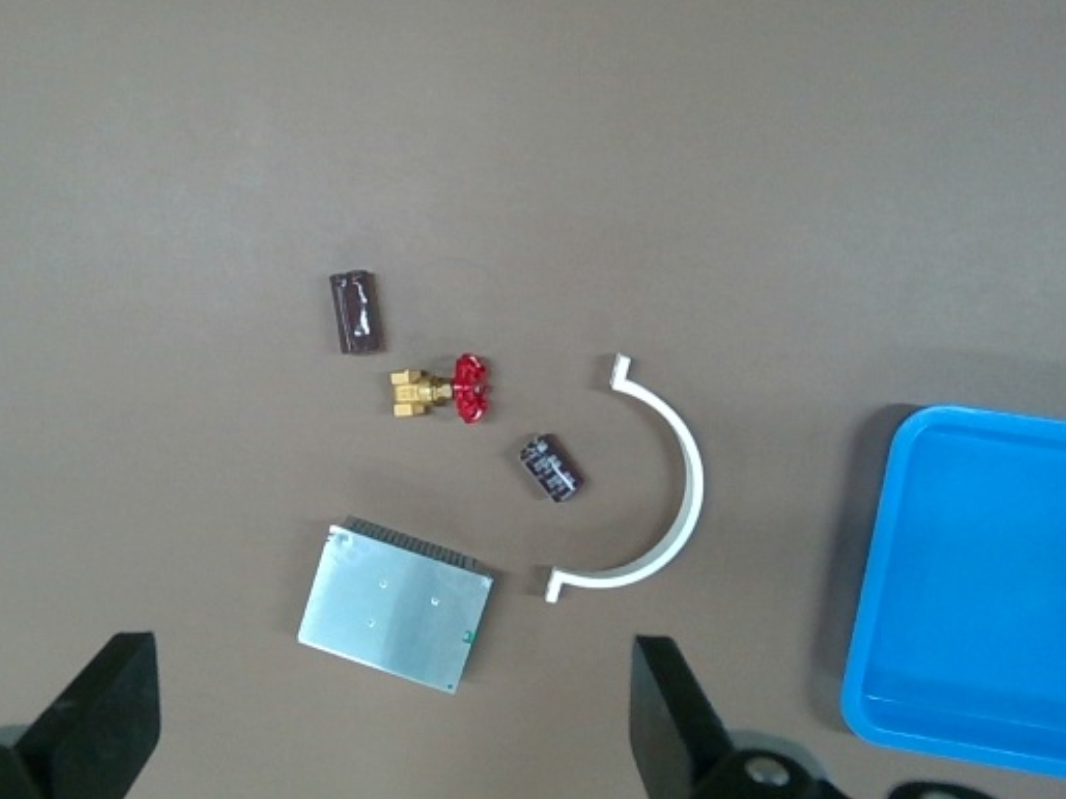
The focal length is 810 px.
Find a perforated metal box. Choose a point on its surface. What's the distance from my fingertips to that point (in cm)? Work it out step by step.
Where the fingertips would meet: at (393, 680), depth ≈ 16.4 cm
Perforated metal box: at (399, 600), depth ≈ 61.4 cm
Forward = object depth - fingertip depth = 61.4 - 16.4 = 45.0 cm
Right of the fingertips ≈ -2.4 cm
Down from the fingertips ≈ 10.9 cm
Distance = √(forward² + right² + down²) = √(45.0² + (-2.4)² + 10.9²) = 46.4 cm
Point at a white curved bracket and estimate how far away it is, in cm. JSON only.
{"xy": [619, 575], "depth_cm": 61.7}
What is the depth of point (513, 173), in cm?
61.8
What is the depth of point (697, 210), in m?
0.610
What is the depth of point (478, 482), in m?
0.640
